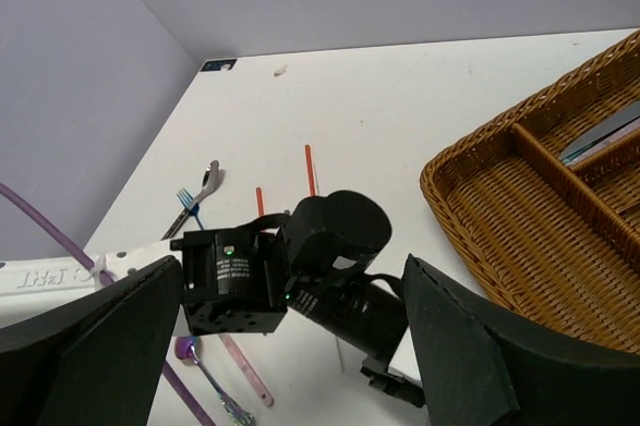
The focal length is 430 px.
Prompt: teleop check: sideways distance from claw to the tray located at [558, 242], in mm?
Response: For the tray located at [558, 242]: 265 mm right.

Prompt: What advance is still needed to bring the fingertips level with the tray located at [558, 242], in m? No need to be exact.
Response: 0.18 m or so.

